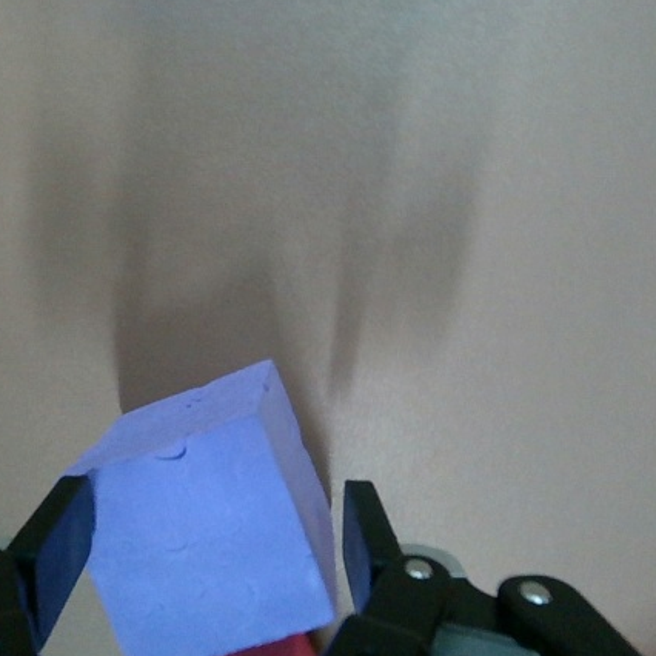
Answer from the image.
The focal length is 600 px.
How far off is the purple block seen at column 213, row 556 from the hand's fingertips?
around 1.4 cm

